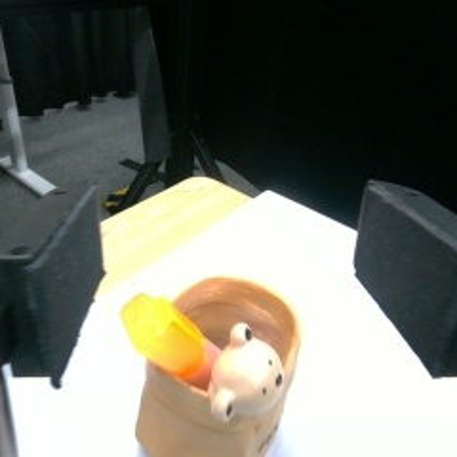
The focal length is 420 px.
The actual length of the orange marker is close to 4.4cm.
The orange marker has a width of 2.1cm.
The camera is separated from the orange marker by 15.7cm.
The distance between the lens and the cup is 18.1cm.
